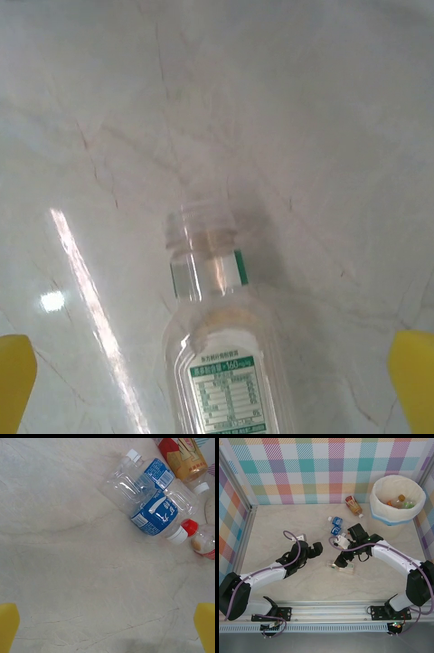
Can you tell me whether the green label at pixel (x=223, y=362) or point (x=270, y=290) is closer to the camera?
Going with the green label at pixel (x=223, y=362).
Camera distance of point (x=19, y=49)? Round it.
I'd estimate 0.27m.
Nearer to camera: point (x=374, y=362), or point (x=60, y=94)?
Point (x=374, y=362) is nearer the lens.
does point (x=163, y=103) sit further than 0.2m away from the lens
yep
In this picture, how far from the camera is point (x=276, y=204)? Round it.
Somewhere near 0.23m.
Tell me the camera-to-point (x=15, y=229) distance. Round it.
About 0.24m from the camera.
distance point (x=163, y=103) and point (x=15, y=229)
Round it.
I'd say 0.14m.
